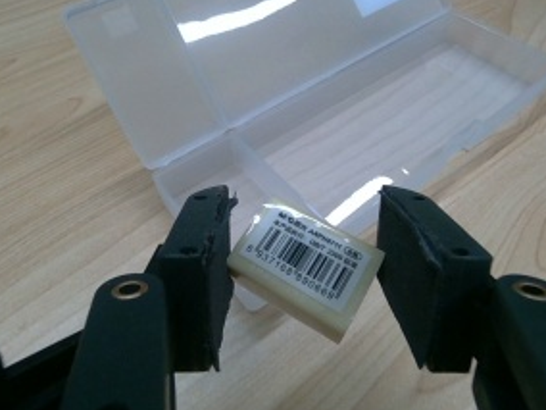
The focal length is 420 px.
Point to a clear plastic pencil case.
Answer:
(356, 110)

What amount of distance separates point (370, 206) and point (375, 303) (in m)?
0.044

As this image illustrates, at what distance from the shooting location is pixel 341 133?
221 mm

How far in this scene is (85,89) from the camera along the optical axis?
0.242m

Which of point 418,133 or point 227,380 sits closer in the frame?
point 227,380

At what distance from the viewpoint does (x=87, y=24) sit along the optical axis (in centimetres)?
16.4

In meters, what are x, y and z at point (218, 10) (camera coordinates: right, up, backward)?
(-0.025, 0.089, -0.189)

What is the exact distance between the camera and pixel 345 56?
8.87 inches

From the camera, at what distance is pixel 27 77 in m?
0.248

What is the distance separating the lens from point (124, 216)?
0.189 m

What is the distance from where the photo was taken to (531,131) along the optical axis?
22.2 centimetres

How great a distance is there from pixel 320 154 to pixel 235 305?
89mm

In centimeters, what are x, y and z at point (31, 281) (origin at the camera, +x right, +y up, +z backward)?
(-10.0, -3.2, -17.0)

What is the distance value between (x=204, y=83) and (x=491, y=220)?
143 millimetres

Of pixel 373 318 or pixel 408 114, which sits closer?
pixel 373 318

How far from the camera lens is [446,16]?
0.260 meters

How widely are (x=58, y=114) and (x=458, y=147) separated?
21.3 cm

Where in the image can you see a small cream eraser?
(308,266)

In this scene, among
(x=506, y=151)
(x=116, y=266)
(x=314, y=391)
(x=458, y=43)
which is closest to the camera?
(x=314, y=391)
